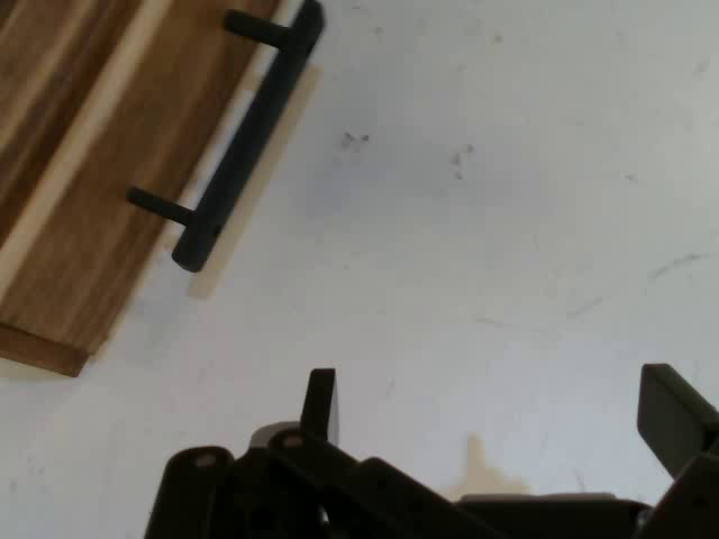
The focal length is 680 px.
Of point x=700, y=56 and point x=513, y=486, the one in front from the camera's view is point x=513, y=486.
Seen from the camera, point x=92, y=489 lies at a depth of 40.9 cm.
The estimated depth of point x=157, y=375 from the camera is 42.5 cm.
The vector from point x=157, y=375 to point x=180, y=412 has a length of 2.8 cm.
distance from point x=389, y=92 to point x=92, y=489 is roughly 31.5 cm
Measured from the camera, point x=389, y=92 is 46.6 cm away.
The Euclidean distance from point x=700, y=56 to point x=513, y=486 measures 29.9 cm.
